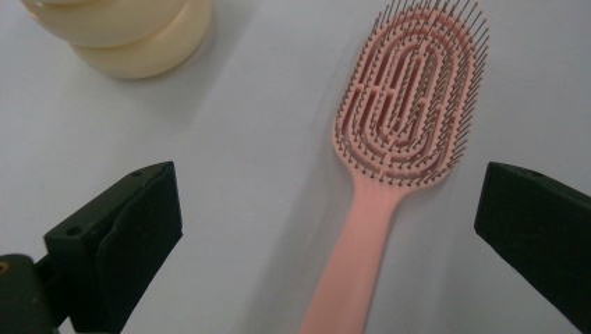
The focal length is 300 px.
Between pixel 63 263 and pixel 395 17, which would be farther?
pixel 395 17

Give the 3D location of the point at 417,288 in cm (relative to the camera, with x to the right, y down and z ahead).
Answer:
(6.5, 6.5, 16.0)

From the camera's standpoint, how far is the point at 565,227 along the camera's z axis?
0.069 m

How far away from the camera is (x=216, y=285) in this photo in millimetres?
171

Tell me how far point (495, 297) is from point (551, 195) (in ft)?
0.367

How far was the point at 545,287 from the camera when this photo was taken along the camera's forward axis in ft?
0.246

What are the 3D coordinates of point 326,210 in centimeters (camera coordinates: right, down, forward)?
(1.8, 2.5, 17.8)

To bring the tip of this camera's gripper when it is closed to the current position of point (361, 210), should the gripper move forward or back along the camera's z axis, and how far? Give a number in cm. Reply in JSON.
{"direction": "forward", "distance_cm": 5.0}

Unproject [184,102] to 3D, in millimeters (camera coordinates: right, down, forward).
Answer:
(-77, -45, 210)

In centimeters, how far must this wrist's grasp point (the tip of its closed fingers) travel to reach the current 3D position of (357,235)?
6.2

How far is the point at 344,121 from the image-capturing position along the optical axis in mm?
187

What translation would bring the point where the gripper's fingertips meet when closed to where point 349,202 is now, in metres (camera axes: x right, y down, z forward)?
(0.021, 0.019, 0.066)

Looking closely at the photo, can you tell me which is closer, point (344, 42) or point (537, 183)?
point (537, 183)

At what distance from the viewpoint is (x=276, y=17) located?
0.735 ft

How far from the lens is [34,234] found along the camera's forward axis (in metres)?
0.192

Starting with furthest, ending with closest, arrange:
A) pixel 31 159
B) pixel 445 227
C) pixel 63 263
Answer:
pixel 31 159 → pixel 445 227 → pixel 63 263

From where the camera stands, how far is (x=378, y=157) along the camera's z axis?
0.548 ft

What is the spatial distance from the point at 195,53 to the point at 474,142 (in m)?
0.198

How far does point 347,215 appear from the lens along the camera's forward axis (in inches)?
6.42

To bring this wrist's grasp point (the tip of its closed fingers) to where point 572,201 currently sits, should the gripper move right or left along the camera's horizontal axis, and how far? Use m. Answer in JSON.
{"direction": "right", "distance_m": 0.052}

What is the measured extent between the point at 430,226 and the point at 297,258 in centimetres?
7.7

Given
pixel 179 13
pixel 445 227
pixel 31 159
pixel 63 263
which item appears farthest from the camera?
pixel 31 159

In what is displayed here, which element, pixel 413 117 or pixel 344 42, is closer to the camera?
pixel 413 117

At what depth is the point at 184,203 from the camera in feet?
0.616

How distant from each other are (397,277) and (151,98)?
19.8cm

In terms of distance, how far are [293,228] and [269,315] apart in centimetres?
4.8

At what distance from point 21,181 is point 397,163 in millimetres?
247
